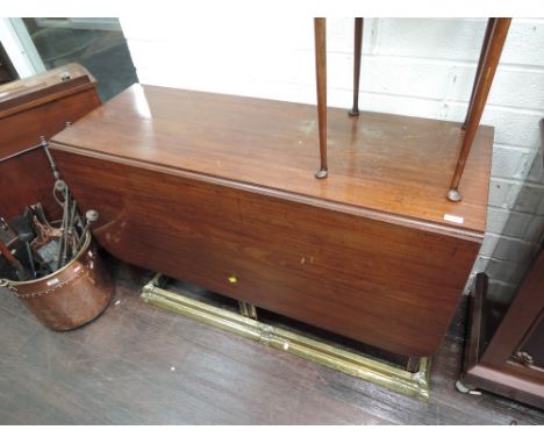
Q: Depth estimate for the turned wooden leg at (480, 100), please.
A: 4.1 ft.
